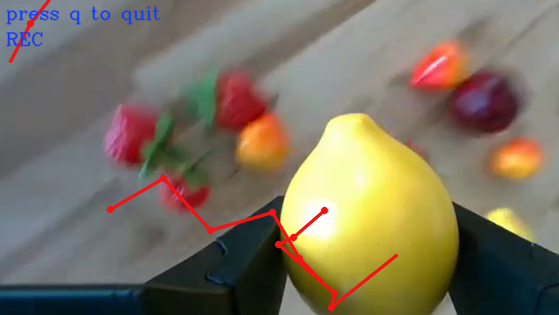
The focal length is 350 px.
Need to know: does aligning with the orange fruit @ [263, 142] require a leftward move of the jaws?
Yes.
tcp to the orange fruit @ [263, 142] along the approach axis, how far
8.4 cm.
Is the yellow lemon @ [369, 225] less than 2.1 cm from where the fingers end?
No.
